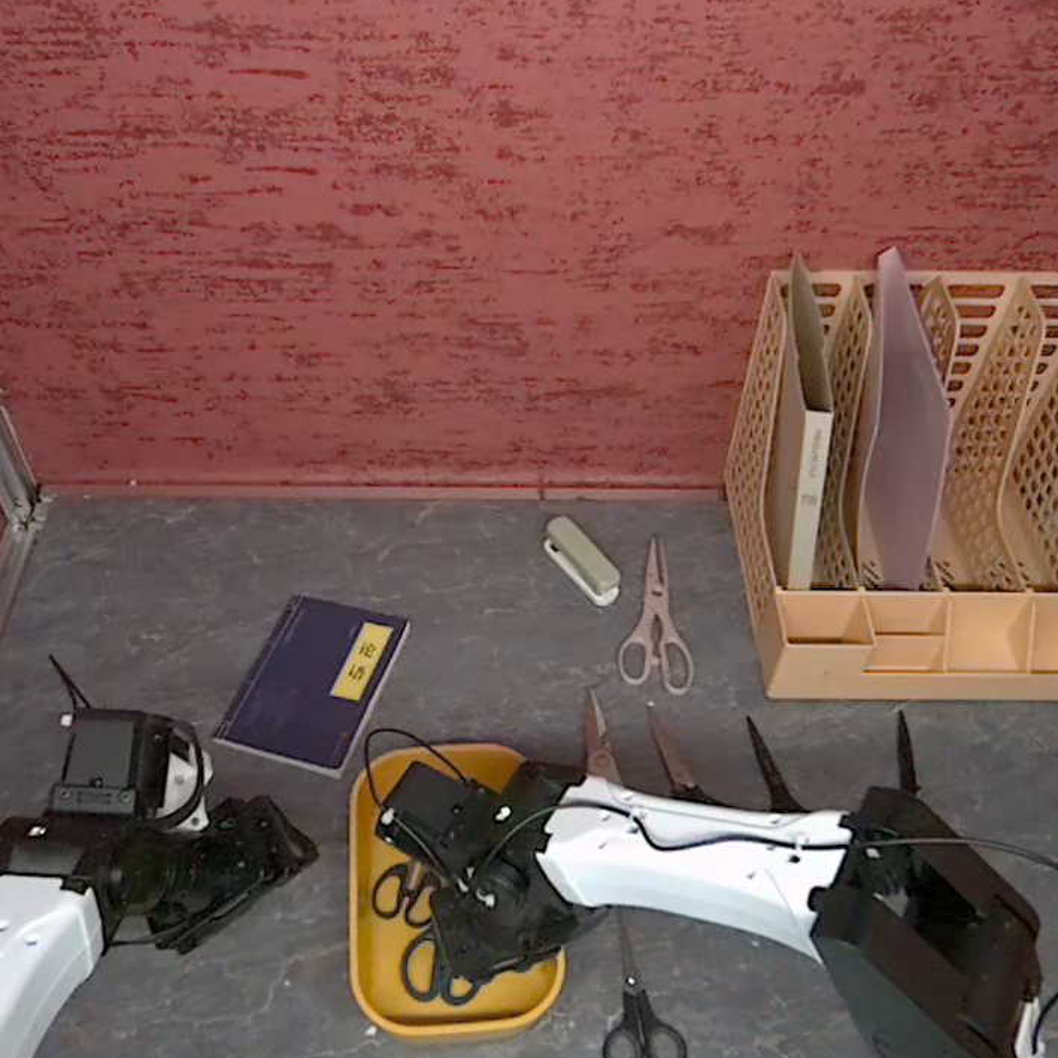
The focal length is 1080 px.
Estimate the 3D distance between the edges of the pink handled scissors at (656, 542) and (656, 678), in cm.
16.4
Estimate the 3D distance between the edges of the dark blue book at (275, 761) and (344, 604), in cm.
18.2
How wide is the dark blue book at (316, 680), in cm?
13.2
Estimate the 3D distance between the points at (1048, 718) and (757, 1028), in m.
0.445
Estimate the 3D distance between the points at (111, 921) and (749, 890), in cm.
34.7
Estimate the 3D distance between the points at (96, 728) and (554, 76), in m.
0.636
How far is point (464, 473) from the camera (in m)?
1.249
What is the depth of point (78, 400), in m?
1.173
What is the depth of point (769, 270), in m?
1.046
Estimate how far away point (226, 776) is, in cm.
101.5
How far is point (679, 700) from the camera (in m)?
1.060
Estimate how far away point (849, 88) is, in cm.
90.7
